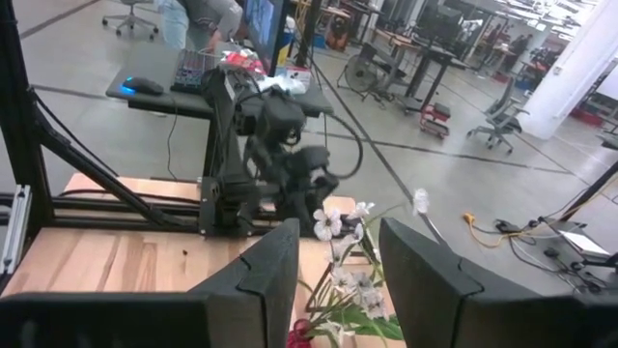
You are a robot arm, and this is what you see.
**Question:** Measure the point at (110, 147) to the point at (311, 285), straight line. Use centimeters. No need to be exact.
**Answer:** approx. 209 centimetres

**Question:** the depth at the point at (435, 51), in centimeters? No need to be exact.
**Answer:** approx. 434 centimetres

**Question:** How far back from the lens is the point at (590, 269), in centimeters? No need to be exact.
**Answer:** approx. 257 centimetres

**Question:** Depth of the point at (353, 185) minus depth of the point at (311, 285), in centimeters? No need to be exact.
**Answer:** approx. 203 centimetres

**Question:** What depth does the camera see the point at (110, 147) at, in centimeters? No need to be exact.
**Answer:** approx. 218 centimetres

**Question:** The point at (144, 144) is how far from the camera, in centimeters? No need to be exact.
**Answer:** approx. 232 centimetres

